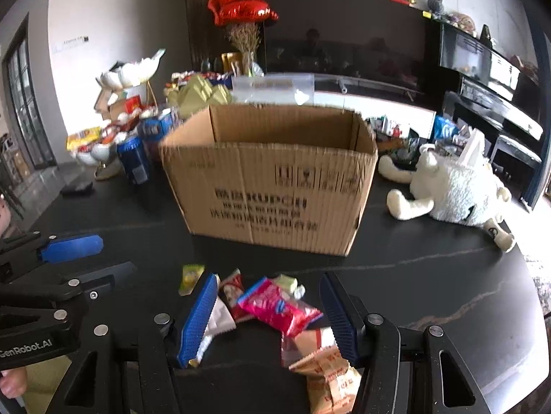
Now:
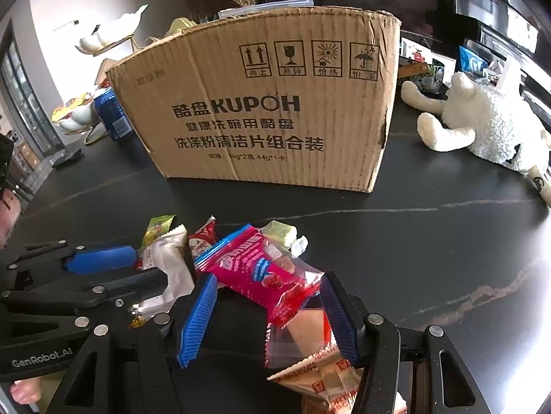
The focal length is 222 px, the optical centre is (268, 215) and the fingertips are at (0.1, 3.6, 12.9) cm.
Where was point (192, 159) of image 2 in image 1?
[220, 225]
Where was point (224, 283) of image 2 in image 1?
[253, 315]
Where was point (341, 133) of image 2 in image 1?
[330, 222]
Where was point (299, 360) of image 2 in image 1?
[304, 357]
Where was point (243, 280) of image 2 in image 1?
[267, 313]
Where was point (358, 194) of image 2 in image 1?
[338, 257]
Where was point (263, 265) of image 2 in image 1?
[282, 303]
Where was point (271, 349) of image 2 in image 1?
[284, 355]
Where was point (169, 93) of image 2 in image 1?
[215, 180]
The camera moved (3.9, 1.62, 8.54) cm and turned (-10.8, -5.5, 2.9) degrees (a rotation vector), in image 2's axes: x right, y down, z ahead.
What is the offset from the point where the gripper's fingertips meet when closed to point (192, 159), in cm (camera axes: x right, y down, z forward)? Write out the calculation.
In image 1: (220, 225)
Lens distortion: too large to triangulate
Estimated depth ≈ 20.4 cm
Right of the camera ≈ -7.5 cm
Down from the camera ≈ -5.6 cm
Offset = (right, down, depth) - fingertips = (-7.5, -5.6, 20.4) - (0.1, 3.6, 12.9) = (-7.6, -9.2, 7.5) cm
Between the fingers? no
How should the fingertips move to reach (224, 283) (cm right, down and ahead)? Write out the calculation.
In image 1: (253, 315)
Lens distortion: small
Corrected for the turn = (253, 315) rotated by (10.8, 5.5, -2.9) degrees = (278, 268)
Disparity in x = 278 - 224 = 54 px
Pixels from centre = 278 - 268 = 10 px
Depth = (focal length · move right - pixels from centre · move ahead) / disparity = (222 · 3.9 - 10 · 8.54) / 54 = (865.8 - 85.4) / 54 = 780.4 / 54 = 14.5 cm
Right of the camera ≈ -3.0 cm
Down from the camera ≈ 4.6 cm
Offset = (right, down, depth) - fingertips = (-3.0, 4.6, 14.5) - (0.1, 3.6, 12.9) = (-3.1, 1.0, 1.6) cm
Between the fingers? maybe
